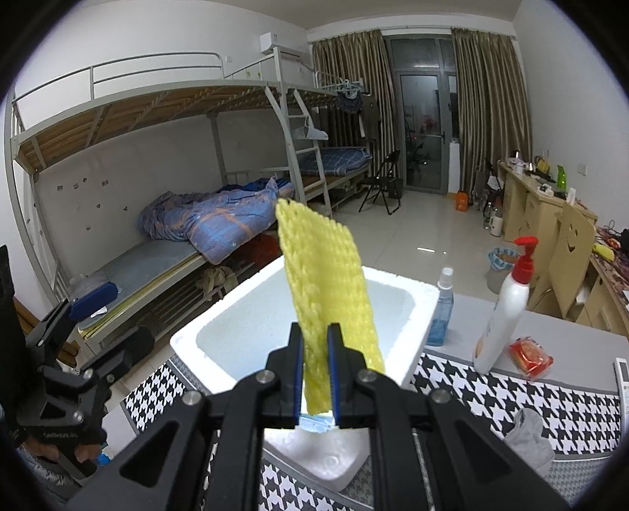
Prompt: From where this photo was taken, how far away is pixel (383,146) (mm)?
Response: ~3267 millimeters

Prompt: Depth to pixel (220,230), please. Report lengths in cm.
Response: ~129.4 centimeters

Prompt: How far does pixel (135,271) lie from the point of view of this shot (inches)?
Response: ~49.5 inches

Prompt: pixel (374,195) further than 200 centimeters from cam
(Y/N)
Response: Y

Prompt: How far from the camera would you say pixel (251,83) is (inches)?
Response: ~51.1 inches

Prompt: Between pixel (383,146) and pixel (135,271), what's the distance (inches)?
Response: ~139.6 inches

